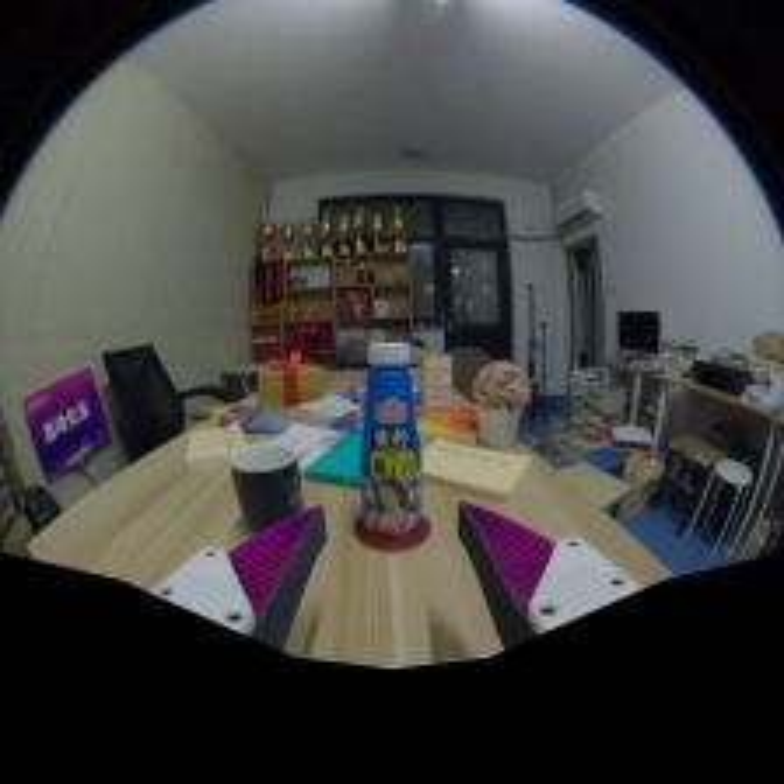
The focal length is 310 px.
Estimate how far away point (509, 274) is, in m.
3.422
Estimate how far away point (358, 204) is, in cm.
324.2
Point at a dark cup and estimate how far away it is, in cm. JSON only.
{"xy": [267, 484], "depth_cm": 27.8}
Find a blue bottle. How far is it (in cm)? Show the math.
Location: (390, 446)
Endpoints: (365, 441), (418, 441)
Size in the image = 418 - 365 = 53 px
Real size ≈ 5.3 cm
Distance = focal length · real size / size in the image = 310 · 5.3 / 53 = 31.0 cm
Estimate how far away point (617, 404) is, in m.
1.823
